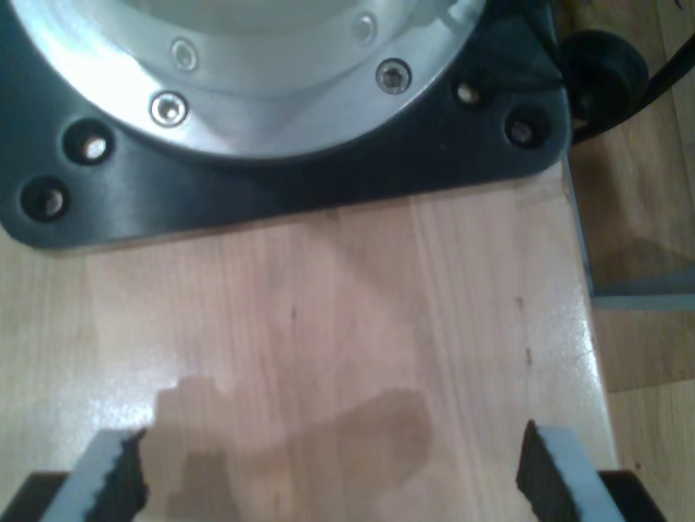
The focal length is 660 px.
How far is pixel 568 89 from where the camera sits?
17.2cm

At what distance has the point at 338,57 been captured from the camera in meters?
0.116

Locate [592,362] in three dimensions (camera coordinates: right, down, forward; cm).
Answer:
(6.4, 2.5, 17.5)

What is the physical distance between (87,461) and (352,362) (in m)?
0.075

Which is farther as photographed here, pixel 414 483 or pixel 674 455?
pixel 674 455

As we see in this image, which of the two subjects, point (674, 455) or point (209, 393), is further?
point (674, 455)

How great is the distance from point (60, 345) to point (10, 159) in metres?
0.048

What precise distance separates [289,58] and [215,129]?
0.140 ft

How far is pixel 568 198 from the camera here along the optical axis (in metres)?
0.176

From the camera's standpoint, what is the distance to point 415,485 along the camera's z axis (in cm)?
17.2

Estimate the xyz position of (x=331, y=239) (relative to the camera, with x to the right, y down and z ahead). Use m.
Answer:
(-0.004, -0.007, 0.173)

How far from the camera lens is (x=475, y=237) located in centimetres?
17.5

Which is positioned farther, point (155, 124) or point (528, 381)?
point (528, 381)

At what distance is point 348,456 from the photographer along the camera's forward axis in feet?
0.562

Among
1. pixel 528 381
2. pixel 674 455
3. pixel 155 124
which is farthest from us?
pixel 674 455

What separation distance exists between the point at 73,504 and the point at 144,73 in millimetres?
79

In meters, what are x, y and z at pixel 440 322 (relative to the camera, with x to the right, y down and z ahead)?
(0.024, 0.015, 0.174)

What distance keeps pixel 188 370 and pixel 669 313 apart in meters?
0.946

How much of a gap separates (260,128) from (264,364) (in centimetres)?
6.1

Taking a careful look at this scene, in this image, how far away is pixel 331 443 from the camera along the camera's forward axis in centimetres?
17.1

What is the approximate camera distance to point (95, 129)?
0.509ft

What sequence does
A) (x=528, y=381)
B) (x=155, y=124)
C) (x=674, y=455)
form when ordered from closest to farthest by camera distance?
(x=155, y=124)
(x=528, y=381)
(x=674, y=455)

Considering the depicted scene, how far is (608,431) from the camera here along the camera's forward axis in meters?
0.174
